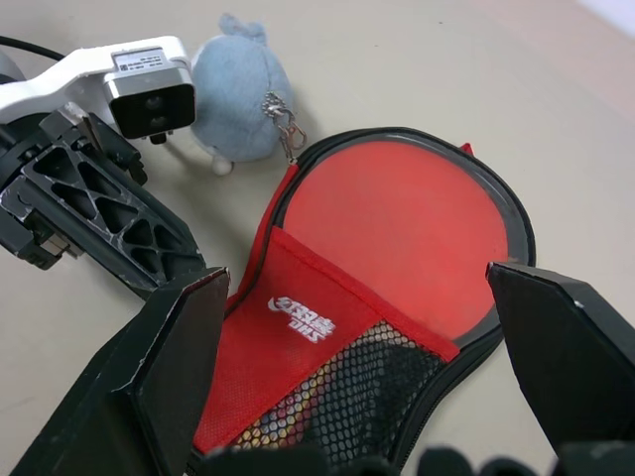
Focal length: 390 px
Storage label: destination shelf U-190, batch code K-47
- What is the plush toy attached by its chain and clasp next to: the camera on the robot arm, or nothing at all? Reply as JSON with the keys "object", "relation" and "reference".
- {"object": "plush toy", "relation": "next to", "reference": "camera on the robot arm"}
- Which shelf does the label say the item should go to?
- Shelf U-190
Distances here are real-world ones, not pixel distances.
- Estimate the distance that separates the spot at column 283, row 135 and the spot at column 343, row 419.
- The distance from the spot at column 283, row 135 to the spot at column 343, row 419 is 17.9 centimetres.
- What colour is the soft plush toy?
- Light blue
- Quick one: depth of the metal clip at column 281, row 118?
- The metal clip at column 281, row 118 lies at roughly 25.3 centimetres from the camera.
- Estimate depth: the spot at column 329, row 442.
- Along the camera's viewing axis, the spot at column 329, row 442 is 17.9 centimetres out.
- What distance separates the metal clip at column 281, row 118 from the spot at column 160, row 58?
- A string stretched from the metal clip at column 281, row 118 to the spot at column 160, row 58 would measure 8.9 centimetres.
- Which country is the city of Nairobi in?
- Kenya
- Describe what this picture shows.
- A robot's dark gripper fingers reach towards a round zipped pouch with a mesh pocket on a pale surface, with a plush keyring and another robot arm carrying a camera nearby.
